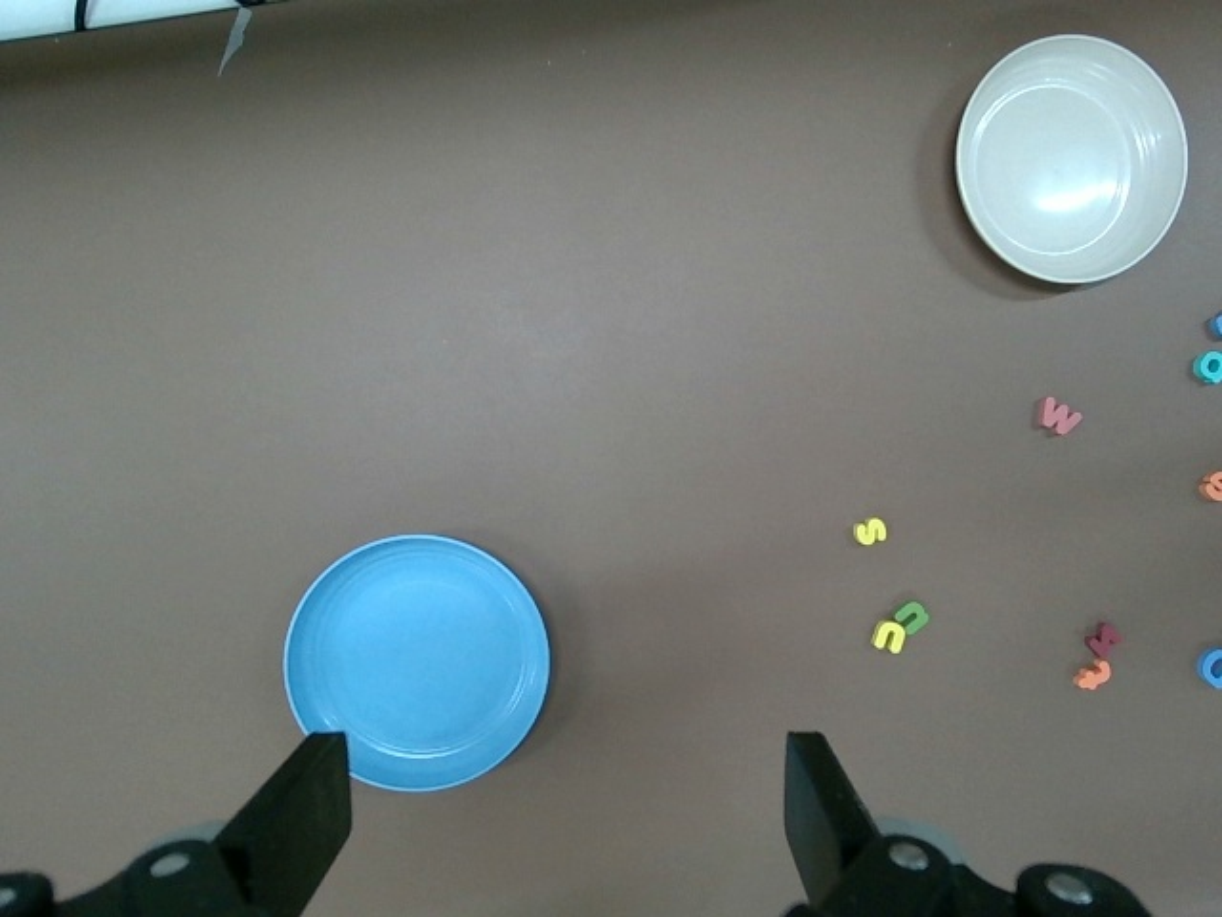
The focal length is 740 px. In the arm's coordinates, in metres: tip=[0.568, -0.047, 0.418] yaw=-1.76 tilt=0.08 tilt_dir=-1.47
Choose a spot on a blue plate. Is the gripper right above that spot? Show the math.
Blue plate: pixel (417, 658)
Where the gripper would land: (564, 511)
Error right in the image: about -0.118 m
Error up in the image: about -0.110 m
Image right, in the arm's axes = (cos(yaw), sin(yaw)) = (cos(-1.76), sin(-1.76)) = (-0.188, -0.982)
Image up, in the arm's axes = (-sin(yaw), cos(yaw)) = (0.982, -0.188)
Move = error right * image right + error up * image up = -0.118 * (-0.188, -0.982) + (-0.110) * (0.982, -0.188) = (-0.086, 0.137) m
New position = tip + move = (0.568, -0.047) + (-0.086, 0.137) = (0.482, 0.090) m
Distance to move = sqrt((-0.086)^2 + 0.137^2) = 0.162 m
Lined up (within 0.02 m)? 0.162 >= 0.02, so no
